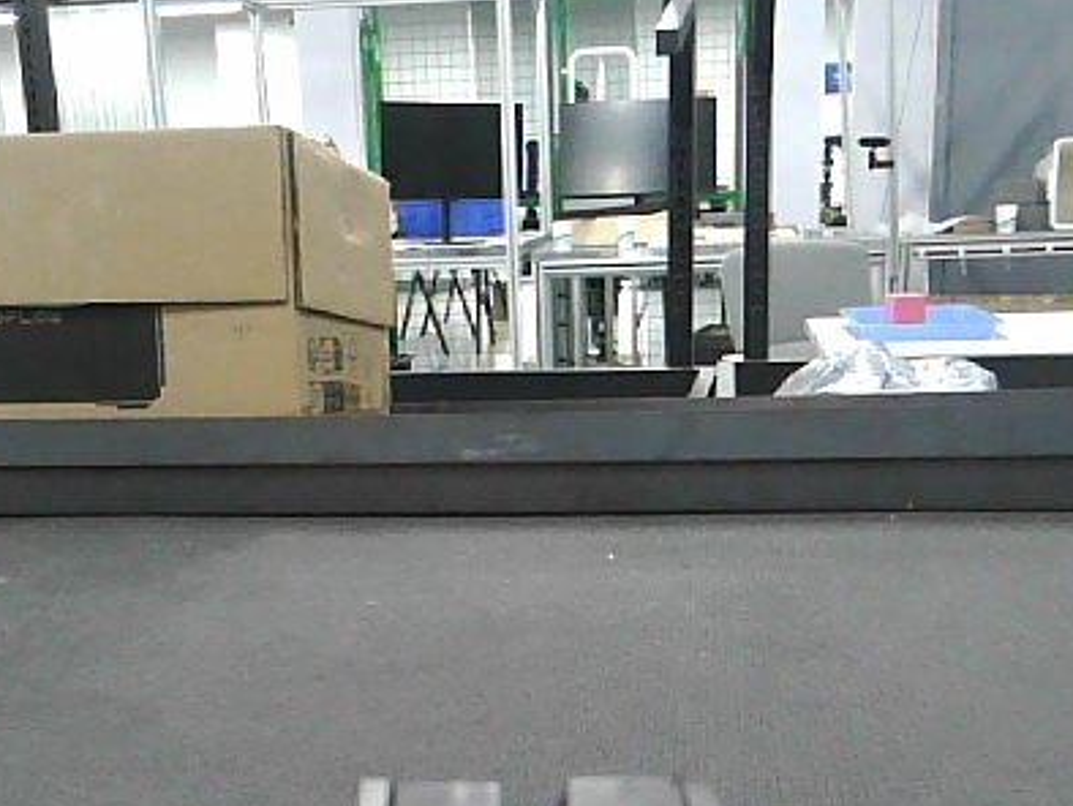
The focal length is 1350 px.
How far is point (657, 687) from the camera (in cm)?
64.5
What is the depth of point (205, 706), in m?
0.645
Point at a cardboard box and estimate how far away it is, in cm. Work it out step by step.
Location: (224, 251)
Edges: (60, 135), (62, 416)
Size in pixels = √((62 - 60)² + (416 - 135)²) = 281 px
Actual size ≈ 20.6 cm
Distance = focal length × actual size / size in pixels = 1350 × 20.6 / 281 = 99.0 cm
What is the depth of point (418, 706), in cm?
63.4
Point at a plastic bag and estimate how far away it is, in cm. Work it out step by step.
Location: (853, 366)
Edges: (798, 368), (972, 363)
Size in pixels = √((972 - 798)² + (368 - 363)²) = 174 px
Actual size ≈ 20.3 cm
Distance = focal length × actual size / size in pixels = 1350 × 20.3 / 174 = 157.5 cm
